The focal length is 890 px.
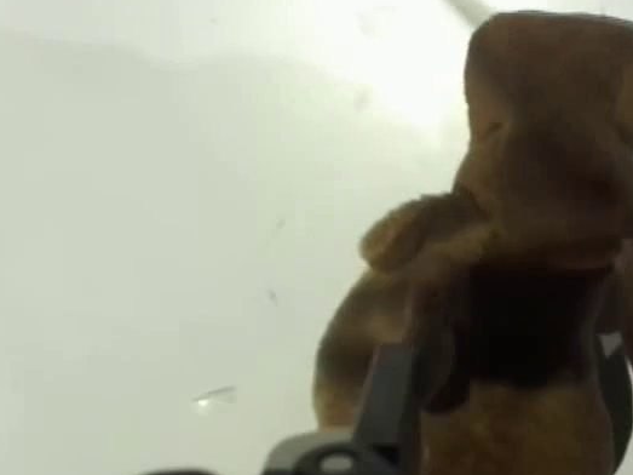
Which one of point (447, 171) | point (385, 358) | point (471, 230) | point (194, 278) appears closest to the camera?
point (385, 358)

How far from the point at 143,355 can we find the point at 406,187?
0.344 ft

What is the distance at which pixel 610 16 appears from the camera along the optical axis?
0.740 ft

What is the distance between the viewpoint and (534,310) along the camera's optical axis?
0.196 meters

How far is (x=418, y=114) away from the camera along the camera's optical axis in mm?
249

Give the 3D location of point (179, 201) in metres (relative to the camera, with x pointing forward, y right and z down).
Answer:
(0.280, -0.040, -0.011)

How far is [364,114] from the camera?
25.4 centimetres

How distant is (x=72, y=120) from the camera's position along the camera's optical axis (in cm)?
28.4

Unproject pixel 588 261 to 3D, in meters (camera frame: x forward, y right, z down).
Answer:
(0.188, 0.059, 0.005)

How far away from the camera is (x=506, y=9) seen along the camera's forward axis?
234 mm

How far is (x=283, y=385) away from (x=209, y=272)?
0.139 ft

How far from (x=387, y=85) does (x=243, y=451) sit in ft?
0.425

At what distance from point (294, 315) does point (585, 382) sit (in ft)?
0.338

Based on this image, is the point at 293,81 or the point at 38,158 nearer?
the point at 293,81

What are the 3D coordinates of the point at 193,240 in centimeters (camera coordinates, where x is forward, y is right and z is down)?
(28.3, -3.6, 0.1)

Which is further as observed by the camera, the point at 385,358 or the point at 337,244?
the point at 337,244

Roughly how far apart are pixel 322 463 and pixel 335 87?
157mm

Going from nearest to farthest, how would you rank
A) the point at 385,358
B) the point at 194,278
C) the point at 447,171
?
the point at 385,358 < the point at 447,171 < the point at 194,278

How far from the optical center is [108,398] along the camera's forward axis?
1.012 ft

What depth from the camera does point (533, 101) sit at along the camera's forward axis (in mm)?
199

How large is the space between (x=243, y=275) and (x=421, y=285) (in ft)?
0.356

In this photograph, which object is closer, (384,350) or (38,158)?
(384,350)

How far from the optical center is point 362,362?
0.620 ft
